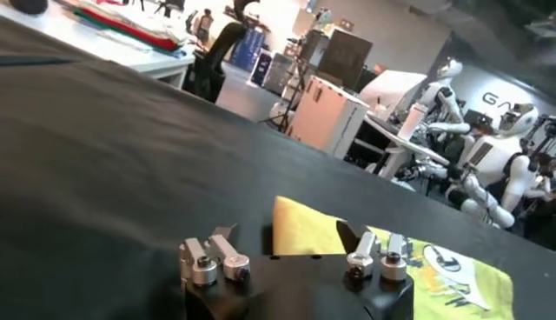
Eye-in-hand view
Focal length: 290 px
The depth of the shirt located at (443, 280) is 28.0 cm.
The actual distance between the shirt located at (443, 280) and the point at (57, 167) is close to 36.8 cm.
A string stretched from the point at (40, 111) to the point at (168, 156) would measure 13.6 cm.
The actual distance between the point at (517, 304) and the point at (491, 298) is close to 15.3 cm.
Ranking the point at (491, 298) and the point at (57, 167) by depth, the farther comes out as the point at (491, 298).
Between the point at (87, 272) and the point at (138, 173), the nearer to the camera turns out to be the point at (87, 272).
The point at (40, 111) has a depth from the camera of 29.8 cm.
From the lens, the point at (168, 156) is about 33.3 cm away.
